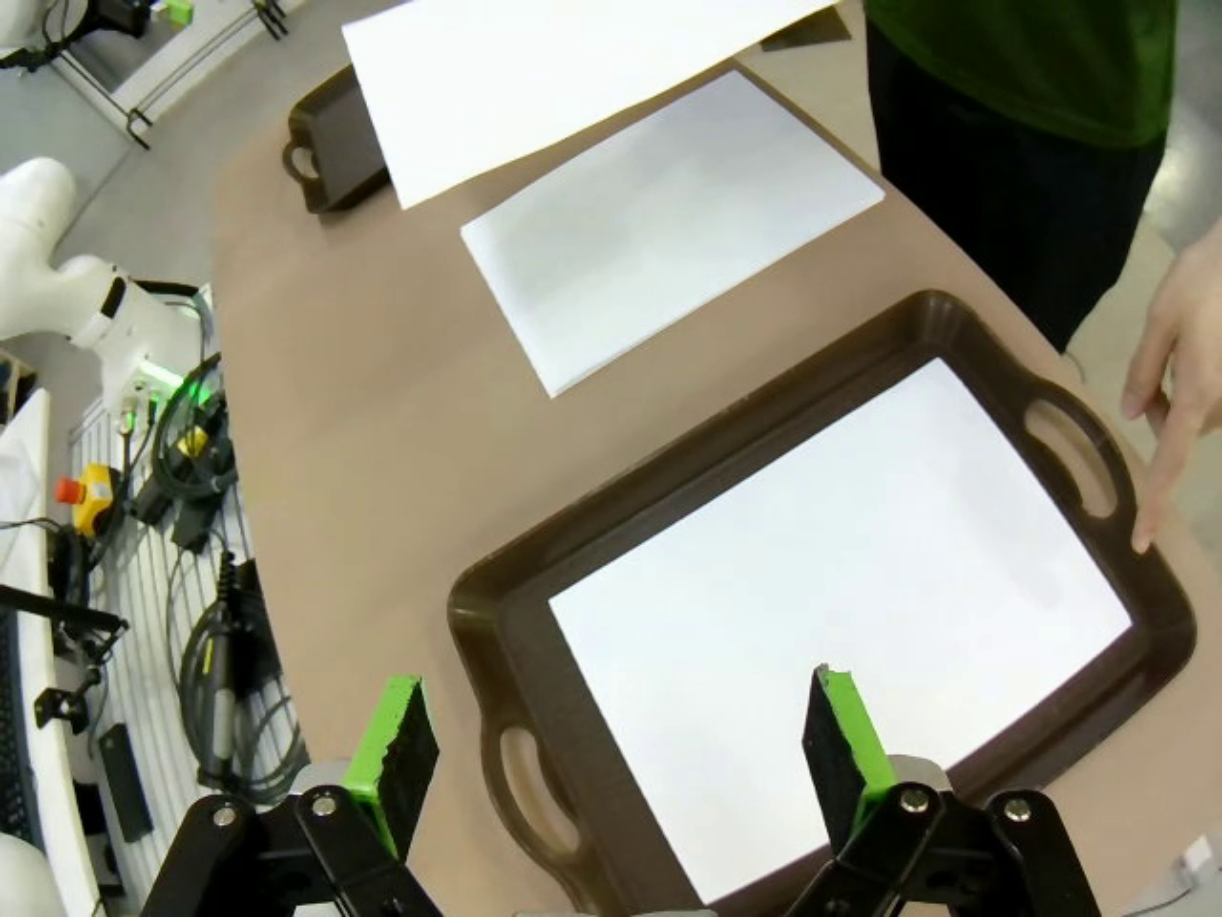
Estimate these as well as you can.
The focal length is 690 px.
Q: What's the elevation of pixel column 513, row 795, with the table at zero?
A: Approx. 2.3 cm
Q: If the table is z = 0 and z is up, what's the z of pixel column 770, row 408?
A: Approx. 1.9 cm
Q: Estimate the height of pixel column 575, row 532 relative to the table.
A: Approx. 1.8 cm
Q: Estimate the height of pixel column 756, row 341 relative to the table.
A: Approx. 0.0 cm
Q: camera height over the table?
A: Approx. 40.4 cm
